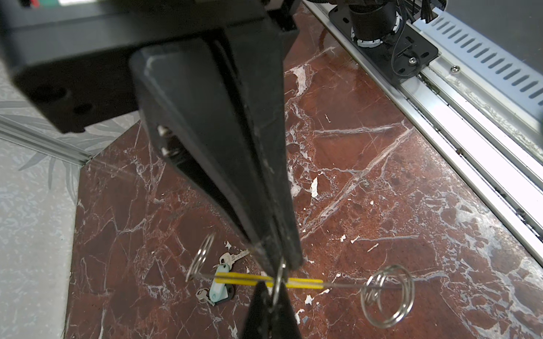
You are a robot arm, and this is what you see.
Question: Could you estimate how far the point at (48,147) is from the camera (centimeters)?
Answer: 66.3 cm

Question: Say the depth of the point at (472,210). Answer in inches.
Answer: 10.5 in

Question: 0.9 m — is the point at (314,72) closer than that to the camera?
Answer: Yep

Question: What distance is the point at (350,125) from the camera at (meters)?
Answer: 0.362 m

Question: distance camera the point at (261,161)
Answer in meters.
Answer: 0.083 m

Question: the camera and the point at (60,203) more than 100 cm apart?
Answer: Nope

